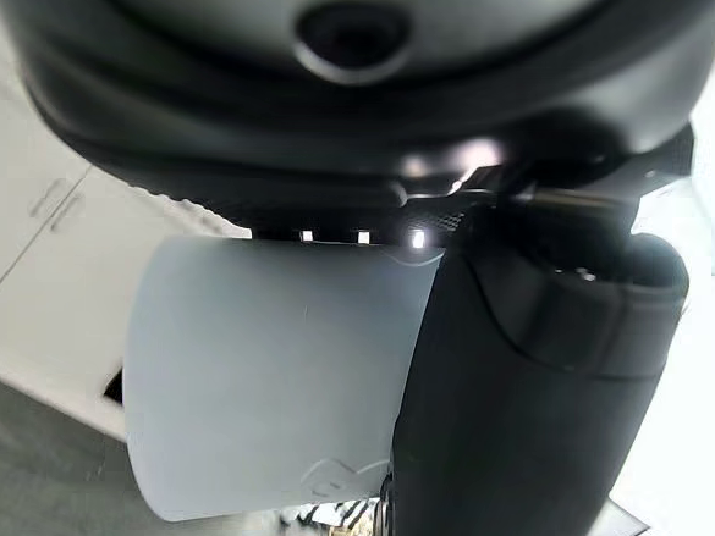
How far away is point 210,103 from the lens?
0.160 feet

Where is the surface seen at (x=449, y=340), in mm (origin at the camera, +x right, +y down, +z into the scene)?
(19, 15, 73)

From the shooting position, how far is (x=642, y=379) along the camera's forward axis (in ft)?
0.201

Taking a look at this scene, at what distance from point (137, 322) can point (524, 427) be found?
8.6 cm

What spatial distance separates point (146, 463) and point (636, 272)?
0.108m

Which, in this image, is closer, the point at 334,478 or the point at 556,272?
the point at 556,272

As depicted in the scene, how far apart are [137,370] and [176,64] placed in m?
0.068

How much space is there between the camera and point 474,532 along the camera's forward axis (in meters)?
0.076

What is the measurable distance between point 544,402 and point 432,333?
25 millimetres

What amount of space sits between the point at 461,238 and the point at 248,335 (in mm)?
54

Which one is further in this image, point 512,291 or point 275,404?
point 275,404

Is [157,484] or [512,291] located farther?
[157,484]

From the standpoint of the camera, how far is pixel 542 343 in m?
0.061

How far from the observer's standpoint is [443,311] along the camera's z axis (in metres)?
0.075

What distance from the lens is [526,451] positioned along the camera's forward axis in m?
0.068

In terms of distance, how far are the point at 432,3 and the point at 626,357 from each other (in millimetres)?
60

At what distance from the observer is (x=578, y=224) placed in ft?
0.204

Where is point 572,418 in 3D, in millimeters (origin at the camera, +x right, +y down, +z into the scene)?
(39, 28, 64)

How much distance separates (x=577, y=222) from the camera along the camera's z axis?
6.2 centimetres

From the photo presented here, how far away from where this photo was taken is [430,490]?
3.08 inches

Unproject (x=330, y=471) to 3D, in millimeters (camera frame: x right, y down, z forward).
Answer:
(-6, 49, 86)
